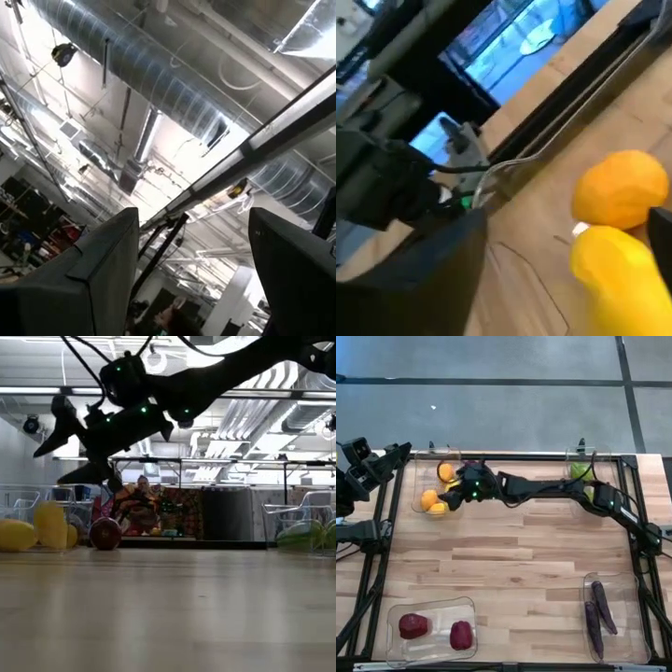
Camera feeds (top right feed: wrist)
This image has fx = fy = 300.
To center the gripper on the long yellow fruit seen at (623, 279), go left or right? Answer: Right.
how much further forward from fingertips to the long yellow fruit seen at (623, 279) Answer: 2 inches.
